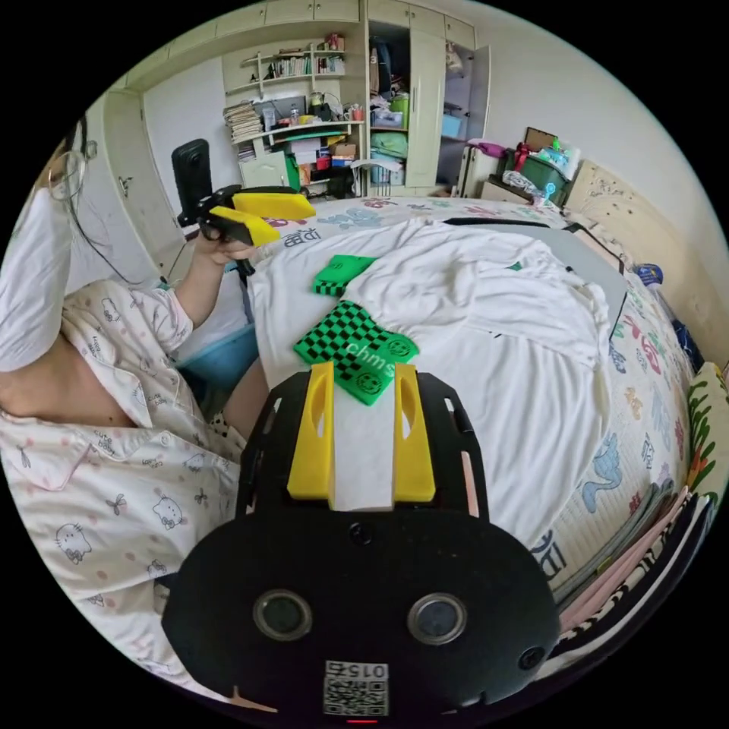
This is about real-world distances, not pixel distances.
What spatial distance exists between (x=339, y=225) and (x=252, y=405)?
0.897 meters

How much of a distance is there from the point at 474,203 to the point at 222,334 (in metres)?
2.083

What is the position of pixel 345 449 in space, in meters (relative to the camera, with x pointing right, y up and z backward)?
(-0.027, -0.133, -0.344)

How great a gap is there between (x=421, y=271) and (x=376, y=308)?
0.713 ft

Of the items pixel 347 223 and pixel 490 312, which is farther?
pixel 347 223

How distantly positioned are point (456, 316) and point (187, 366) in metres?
1.404

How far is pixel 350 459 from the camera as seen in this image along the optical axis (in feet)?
1.099

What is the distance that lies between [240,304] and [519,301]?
1.429 meters

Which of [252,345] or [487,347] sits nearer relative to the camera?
[487,347]

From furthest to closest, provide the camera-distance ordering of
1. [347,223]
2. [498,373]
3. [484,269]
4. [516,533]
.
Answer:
[347,223] > [484,269] > [498,373] > [516,533]

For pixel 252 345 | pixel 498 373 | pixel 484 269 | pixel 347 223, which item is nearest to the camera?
pixel 498 373

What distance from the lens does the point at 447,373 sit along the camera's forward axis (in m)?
0.402

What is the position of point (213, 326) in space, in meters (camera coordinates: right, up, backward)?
(-0.918, 0.269, -1.142)

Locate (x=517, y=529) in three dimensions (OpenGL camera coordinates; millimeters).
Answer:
(280, -285, -259)

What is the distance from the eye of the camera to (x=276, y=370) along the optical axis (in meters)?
0.424

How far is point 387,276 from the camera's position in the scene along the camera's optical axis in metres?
0.548

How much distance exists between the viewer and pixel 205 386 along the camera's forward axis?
4.098 ft

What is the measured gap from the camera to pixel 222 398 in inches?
52.79

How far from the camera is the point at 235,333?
42.55 inches

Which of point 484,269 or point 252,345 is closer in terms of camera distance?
point 484,269

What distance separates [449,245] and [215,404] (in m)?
1.653

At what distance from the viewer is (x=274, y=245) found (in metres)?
0.751

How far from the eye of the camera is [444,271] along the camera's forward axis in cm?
57.0
